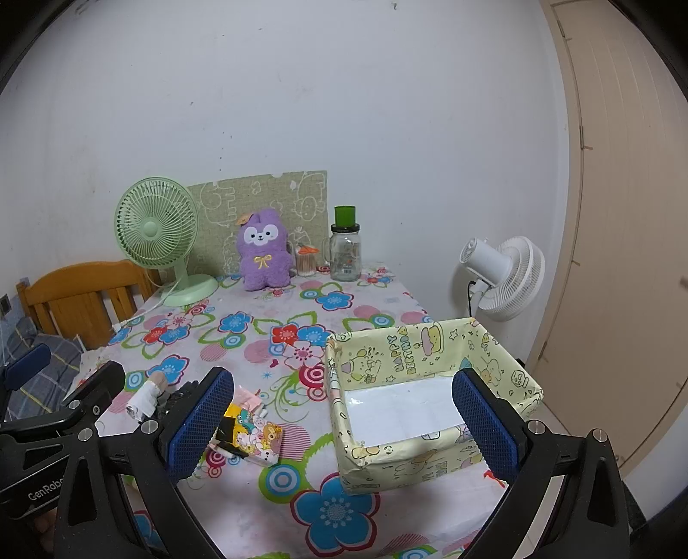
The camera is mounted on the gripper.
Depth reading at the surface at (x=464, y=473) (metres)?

0.211

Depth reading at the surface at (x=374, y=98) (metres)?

0.604

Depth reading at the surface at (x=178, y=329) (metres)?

0.480

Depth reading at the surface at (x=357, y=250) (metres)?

0.655

